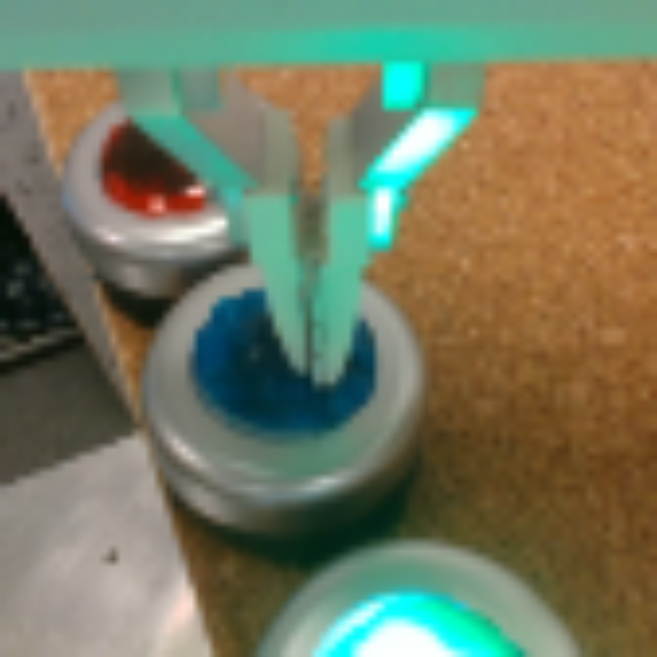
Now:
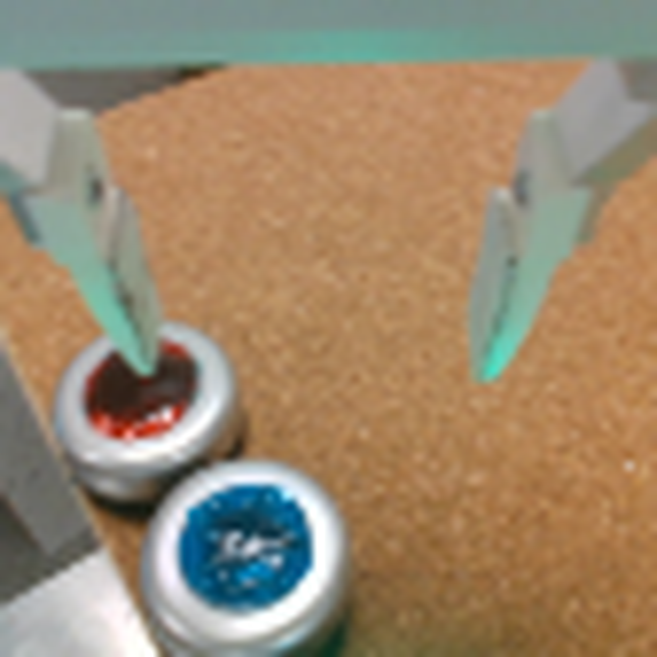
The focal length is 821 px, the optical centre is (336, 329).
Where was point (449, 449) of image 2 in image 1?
[577, 292]
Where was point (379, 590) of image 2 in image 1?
[457, 455]
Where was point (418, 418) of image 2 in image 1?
[539, 250]
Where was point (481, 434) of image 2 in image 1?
[624, 277]
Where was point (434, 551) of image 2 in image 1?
[539, 416]
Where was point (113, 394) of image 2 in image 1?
[137, 161]
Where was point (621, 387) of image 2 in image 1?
out of view
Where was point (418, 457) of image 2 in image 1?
[533, 298]
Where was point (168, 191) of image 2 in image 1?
out of view
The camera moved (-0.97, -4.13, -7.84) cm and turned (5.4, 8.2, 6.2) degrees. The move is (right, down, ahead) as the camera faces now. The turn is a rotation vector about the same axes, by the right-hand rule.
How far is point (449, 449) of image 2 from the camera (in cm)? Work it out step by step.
Match in image 1: (577, 292)
Lens distortion: small
Without the rotation = (577, 292) rotated by (-5.4, -8.2, -6.2) degrees = (453, 351)
Shift in y = 351 - 449 = -98 px
Pixels from centre = 351 - 329 = 22 px
Depth = (focal length * move down - pixels from centre * move ahead) / shift = (821 * (-4.13) - 22 * (-7.84)) / (-98) = (-3390.73 - (-172.48)) / (-98) = -3218.25 / (-98) = 32.8 cm
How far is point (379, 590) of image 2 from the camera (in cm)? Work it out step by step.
Match in image 1: (457, 455)
Lens distortion: small
Without the rotation = (457, 455) rotated by (-5.4, -8.2, -6.2) degrees = (357, 526)
Shift in y = 526 - 590 = -64 px
Pixels from centre = 526 - 329 = 197 px
Depth = (focal length * move down - pixels from centre * move ahead) / shift = (821 * (-4.13) - 197 * (-7.84)) / (-64) = (-3390.73 - (-1544.48)) / (-64) = -1846.25 / (-64) = 28.8 cm
